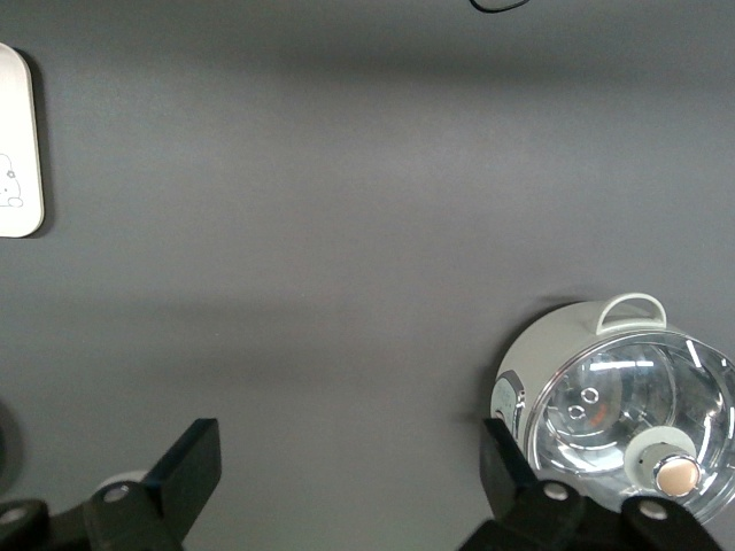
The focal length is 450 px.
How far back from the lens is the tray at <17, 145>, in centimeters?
52.0 cm

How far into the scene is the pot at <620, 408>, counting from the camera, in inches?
18.7 in

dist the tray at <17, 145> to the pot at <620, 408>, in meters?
0.748 m

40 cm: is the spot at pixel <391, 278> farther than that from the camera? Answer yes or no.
yes

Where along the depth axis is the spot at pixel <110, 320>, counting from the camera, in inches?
22.1 in

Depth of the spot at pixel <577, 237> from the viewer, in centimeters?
53.5 cm

